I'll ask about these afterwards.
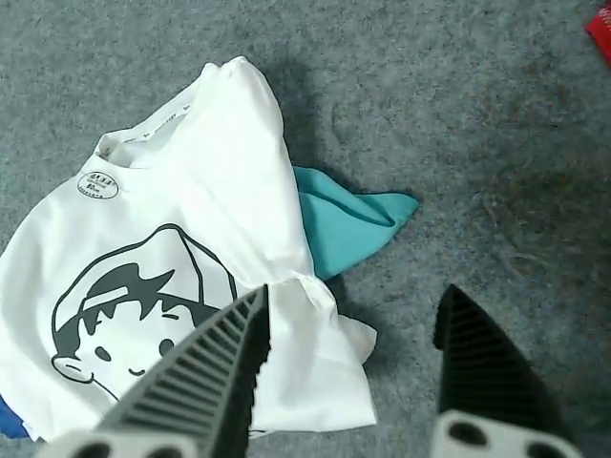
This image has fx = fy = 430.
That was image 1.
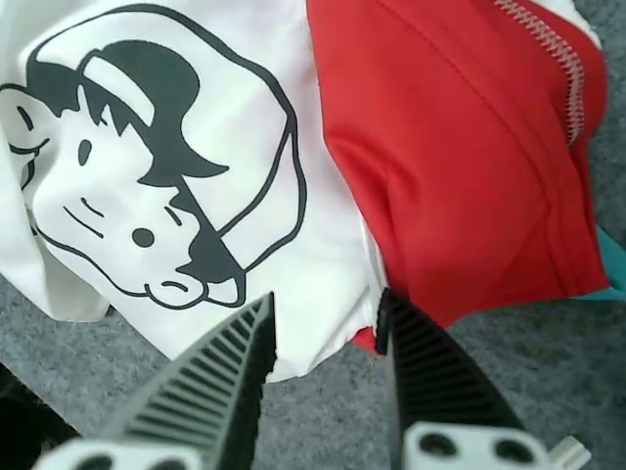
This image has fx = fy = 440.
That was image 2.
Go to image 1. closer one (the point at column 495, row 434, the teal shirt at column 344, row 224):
the point at column 495, row 434
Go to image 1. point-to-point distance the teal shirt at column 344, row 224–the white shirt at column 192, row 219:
10.0 cm
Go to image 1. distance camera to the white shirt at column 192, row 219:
28.4 cm
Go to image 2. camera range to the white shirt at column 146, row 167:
16.7 cm
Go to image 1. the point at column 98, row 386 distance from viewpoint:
26.0 cm
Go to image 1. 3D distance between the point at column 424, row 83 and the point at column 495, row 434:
26.5 cm
